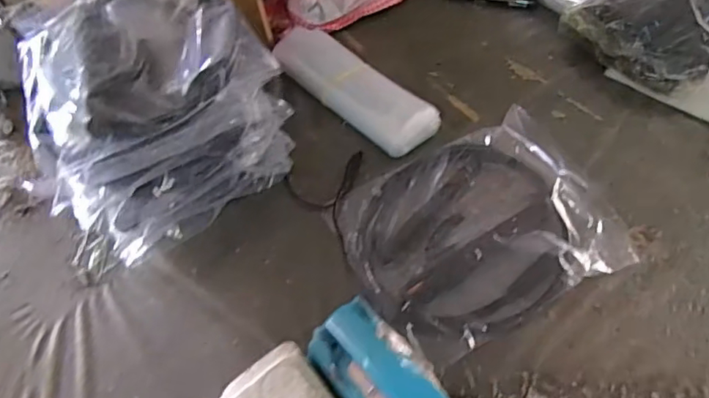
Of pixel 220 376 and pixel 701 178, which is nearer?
pixel 220 376

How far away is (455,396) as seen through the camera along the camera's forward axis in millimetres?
543

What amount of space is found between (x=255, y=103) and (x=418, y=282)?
269 millimetres

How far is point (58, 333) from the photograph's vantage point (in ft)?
2.084

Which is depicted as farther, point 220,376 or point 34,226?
point 34,226

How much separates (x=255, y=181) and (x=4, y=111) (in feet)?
1.331

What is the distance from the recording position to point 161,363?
60.0 cm

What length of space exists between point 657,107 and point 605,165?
0.453ft

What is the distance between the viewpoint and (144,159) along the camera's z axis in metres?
0.591

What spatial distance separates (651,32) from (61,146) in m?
0.736

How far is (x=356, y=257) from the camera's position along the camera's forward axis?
0.631 meters

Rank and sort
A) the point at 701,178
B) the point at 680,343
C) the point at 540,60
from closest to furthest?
the point at 680,343, the point at 701,178, the point at 540,60

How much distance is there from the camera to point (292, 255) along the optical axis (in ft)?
2.123

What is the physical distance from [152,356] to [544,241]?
0.445 metres

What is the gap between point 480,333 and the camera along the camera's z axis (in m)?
0.569

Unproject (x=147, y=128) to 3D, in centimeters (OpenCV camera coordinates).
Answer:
(-21.9, -7.6, 58.5)

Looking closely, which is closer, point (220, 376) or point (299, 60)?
point (220, 376)

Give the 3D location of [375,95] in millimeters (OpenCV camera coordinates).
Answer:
(28, -140, 726)

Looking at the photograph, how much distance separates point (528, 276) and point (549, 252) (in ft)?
0.119

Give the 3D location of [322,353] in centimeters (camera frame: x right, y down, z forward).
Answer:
(-2.9, 14.1, 50.9)

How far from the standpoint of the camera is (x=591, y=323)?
1.866 feet

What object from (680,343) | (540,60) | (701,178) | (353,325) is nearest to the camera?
(353,325)

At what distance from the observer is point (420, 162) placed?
2.278ft
